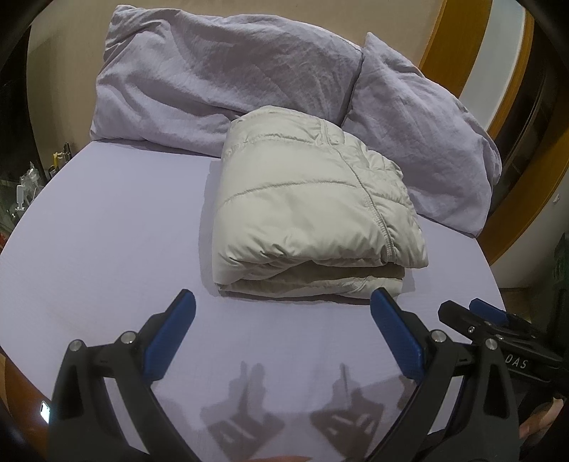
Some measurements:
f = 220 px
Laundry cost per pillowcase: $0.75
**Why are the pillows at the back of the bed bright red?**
They aren't red; they're greyish lilac

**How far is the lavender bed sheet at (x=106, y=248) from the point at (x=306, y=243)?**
Around 26.0 centimeters

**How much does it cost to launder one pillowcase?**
$0.75

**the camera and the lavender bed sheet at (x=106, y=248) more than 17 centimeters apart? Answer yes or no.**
Yes

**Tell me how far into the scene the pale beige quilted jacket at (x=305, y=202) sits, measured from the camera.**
Around 21.3 centimeters

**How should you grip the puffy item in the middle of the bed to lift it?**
Pinch a fold of fabric and lift gently

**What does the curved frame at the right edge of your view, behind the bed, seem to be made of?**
Wood, by the look of it

